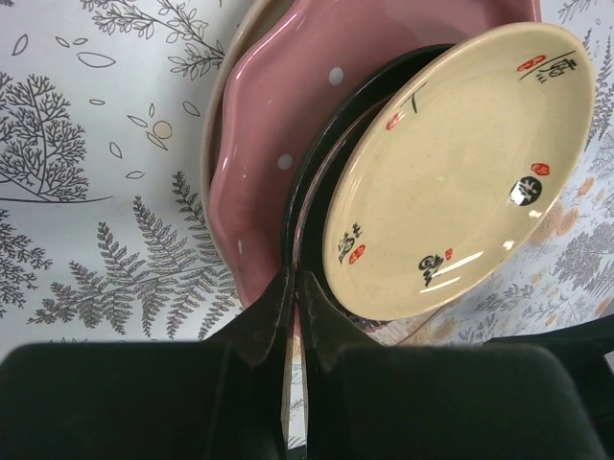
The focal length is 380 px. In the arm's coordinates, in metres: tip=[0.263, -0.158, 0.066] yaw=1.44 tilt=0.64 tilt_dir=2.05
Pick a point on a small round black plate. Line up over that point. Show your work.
Small round black plate: pixel (295, 201)
Where the gripper would land: (276, 259)
Gap right in the picture ≈ 0.010 m
Gap up in the picture ≈ 0.024 m
Picture right, in the arm's axes = (cos(yaw), sin(yaw)) = (cos(1.44), sin(1.44)) = (0.130, 0.991)
Picture up, in the arm's axes = (-sin(yaw), cos(yaw)) = (-0.991, 0.130)
Move = gap right × picture right + gap up × picture up = 0.010 × (0.130, 0.991) + 0.024 × (-0.991, 0.130) = (-0.022, 0.013) m
Target = tip + move = (0.263, -0.158) + (-0.022, 0.013) = (0.241, -0.145) m
Distance to move = √((-0.022)² + 0.013²) = 0.026 m
Lined up before moving (within 0.02 m)? 0.026 ≥ 0.02, so no
